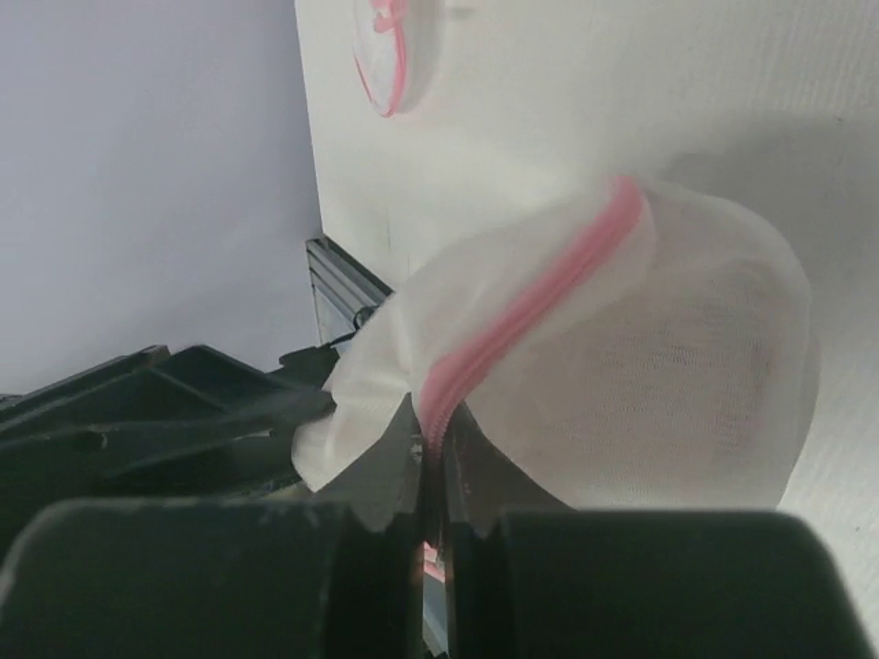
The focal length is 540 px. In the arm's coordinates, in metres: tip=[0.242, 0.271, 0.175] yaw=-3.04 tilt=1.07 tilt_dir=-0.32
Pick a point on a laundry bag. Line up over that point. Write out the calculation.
Laundry bag: pixel (621, 337)
Where the gripper would land: (546, 360)
Gap right in the image ≈ 0.003 m
Gap up in the image ≈ 0.002 m
Image right, in the arm's axes = (cos(yaw), sin(yaw)) = (cos(-3.04), sin(-3.04)) = (-0.995, -0.101)
Image up, in the arm's axes = (-sin(yaw), cos(yaw)) = (0.101, -0.995)
Move = gap right * image right + gap up * image up = 0.003 * (-0.995, -0.101) + 0.002 * (0.101, -0.995) = (-0.003, -0.002) m
New position = tip + move = (0.242, 0.271) + (-0.003, -0.002) = (0.239, 0.269) m
Distance to move = sqrt((-0.003)^2 + (-0.002)^2) = 0.004 m
Lined up already (within 0.02 m)? 0.004 < 0.02, so yes
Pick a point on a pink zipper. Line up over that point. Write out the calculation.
Pink zipper: pixel (464, 367)
Where the gripper would land: (546, 360)
Gap right in the image ≈ 0.023 m, ignoring height (the point only appears left of the landing spot because of the viewpoint)
Gap up in the image ≈ 0.026 m
Image right, in the arm's axes = (cos(yaw), sin(yaw)) = (cos(-3.04), sin(-3.04)) = (-0.995, -0.101)
Image up, in the arm's axes = (-sin(yaw), cos(yaw)) = (0.101, -0.995)
Move = gap right * image right + gap up * image up = 0.023 * (-0.995, -0.101) + 0.026 * (0.101, -0.995) = (-0.020, -0.028) m
New position = tip + move = (0.242, 0.271) + (-0.020, -0.028) = (0.222, 0.243) m
Distance to move = sqrt((-0.020)^2 + (-0.028)^2) = 0.034 m
Lined up already (within 0.02 m)? 0.034 >= 0.02, so no
